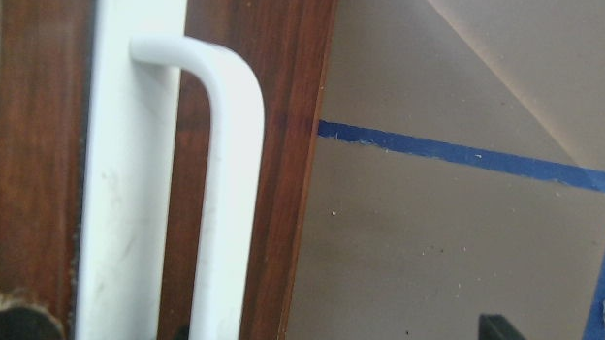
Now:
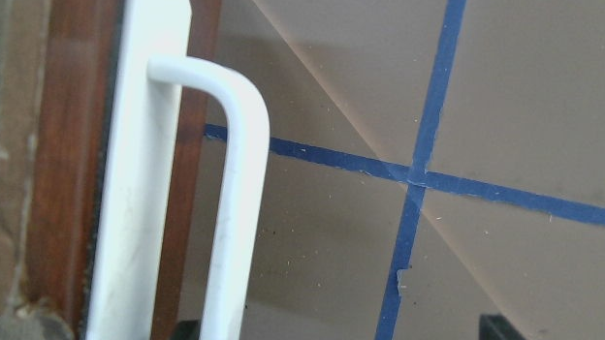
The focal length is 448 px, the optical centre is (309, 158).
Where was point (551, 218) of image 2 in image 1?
out of view
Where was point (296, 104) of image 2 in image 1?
[469, 102]
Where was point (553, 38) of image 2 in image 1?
out of view
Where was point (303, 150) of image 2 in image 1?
[479, 156]
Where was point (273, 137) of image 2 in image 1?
[439, 140]
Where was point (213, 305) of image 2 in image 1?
moved
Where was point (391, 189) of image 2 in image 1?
[595, 202]
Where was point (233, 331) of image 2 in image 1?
moved
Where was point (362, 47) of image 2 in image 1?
[555, 31]
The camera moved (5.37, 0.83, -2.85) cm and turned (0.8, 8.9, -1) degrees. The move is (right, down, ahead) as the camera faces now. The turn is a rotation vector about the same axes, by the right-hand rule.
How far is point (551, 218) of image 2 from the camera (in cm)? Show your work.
Match in image 1: out of view, so can't triangulate
Estimated depth ≈ 23.9 cm
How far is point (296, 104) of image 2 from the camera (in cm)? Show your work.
Match in image 1: (469, 102)
Lens distortion: small
Corrected for the turn = (469, 102) rotated by (-0.8, -8.9, 1) degrees = (395, 113)
Shift in x = 395 − 296 = 99 px
Pixels from centre = 395 − 309 = 86 px
Depth = (focal length × move right − pixels from centre × move ahead) / shift = (448 × 5.37 − 86 × (-2.85)) / 99 = (2405.76 − (-245.1)) / 99 = 2650.86 / 99 = 26.8 cm
